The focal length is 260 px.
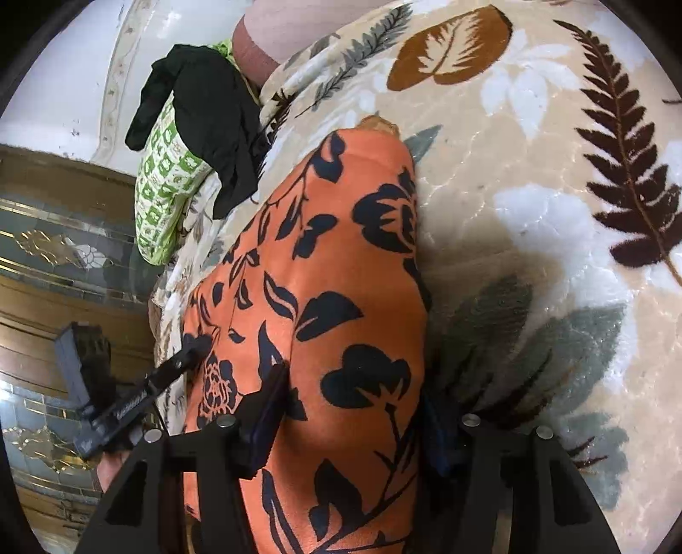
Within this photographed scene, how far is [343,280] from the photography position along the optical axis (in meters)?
0.091

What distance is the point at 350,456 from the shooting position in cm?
7.3

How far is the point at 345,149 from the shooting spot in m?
0.110

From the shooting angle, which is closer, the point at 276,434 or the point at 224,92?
the point at 276,434

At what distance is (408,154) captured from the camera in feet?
0.398

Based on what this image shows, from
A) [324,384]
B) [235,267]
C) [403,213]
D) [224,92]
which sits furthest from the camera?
[224,92]

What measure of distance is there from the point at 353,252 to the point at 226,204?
1.067 ft

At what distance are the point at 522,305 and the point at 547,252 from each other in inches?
1.01

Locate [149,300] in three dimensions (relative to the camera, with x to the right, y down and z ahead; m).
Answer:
(-0.542, 0.003, 0.579)

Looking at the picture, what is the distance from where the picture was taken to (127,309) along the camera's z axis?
813mm

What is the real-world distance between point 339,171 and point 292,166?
169mm

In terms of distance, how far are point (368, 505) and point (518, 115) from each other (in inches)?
7.66

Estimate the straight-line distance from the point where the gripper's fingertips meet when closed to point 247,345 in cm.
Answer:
5.6

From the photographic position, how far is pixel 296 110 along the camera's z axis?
11.27 inches

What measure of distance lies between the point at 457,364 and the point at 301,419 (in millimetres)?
70

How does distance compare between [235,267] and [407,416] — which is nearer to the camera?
[407,416]

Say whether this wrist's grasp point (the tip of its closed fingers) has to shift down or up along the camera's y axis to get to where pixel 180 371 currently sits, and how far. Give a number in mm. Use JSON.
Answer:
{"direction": "down", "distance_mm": 27}

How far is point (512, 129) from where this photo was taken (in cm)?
9.8

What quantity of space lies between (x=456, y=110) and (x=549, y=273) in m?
0.118

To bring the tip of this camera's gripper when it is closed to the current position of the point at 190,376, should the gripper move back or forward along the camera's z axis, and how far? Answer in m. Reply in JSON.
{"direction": "forward", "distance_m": 0.083}

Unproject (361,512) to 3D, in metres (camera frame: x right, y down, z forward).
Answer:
(0.005, 0.071, 0.066)

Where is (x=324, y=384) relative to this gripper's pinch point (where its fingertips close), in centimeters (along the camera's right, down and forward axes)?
(-0.8, -0.9, -4.8)

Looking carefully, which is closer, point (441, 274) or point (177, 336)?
point (441, 274)

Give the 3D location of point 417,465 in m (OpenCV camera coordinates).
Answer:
(0.027, 0.062, 0.081)

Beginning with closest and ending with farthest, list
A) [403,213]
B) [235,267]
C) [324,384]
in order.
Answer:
1. [324,384]
2. [403,213]
3. [235,267]

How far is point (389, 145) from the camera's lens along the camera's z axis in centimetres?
11.0

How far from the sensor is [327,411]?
78 millimetres
